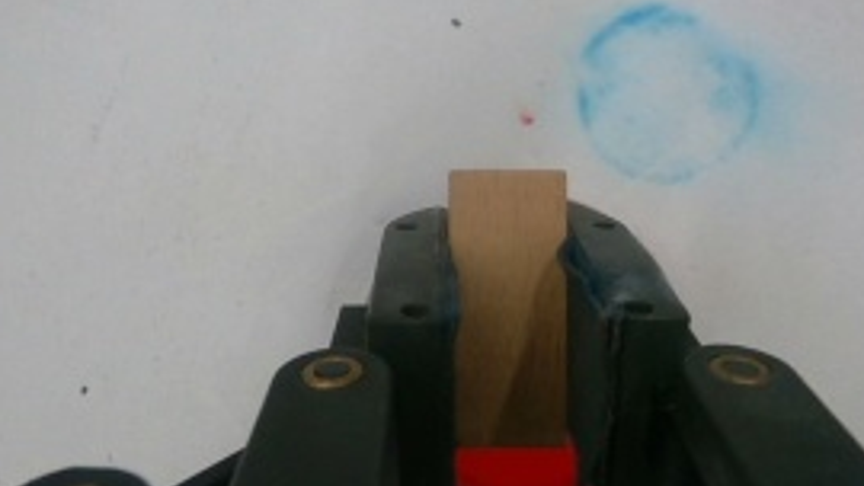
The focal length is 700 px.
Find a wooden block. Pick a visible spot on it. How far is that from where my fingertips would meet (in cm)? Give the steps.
Where the fingertips would meet: at (495, 283), depth: about 10.8 cm
Wooden block: at (507, 206), depth: about 9.5 cm
Ahead = object depth - fingertip depth = 9.5 - 10.8 = -1.3 cm
Right of the fingertips: about 0.1 cm
Down from the fingertips: about -1.0 cm
Distance = sqrt(ahead^2 + right^2 + down^2) = sqrt((-1.3)^2 + 0.1^2 + (-1.0)^2) = 1.6 cm
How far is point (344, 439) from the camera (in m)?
0.064
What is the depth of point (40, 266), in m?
0.208
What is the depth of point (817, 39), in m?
0.178
